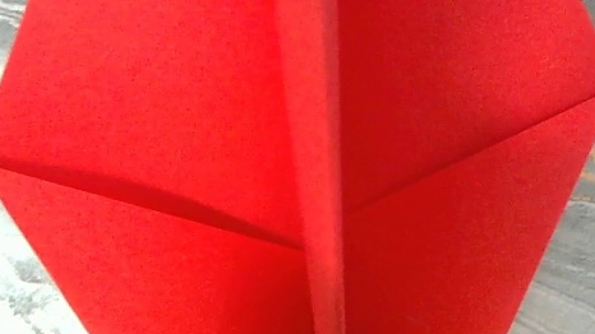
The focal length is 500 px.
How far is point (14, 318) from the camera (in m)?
0.101
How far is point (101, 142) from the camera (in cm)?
8.2
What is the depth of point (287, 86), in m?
0.081
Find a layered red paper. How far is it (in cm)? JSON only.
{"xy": [291, 133], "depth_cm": 8.2}
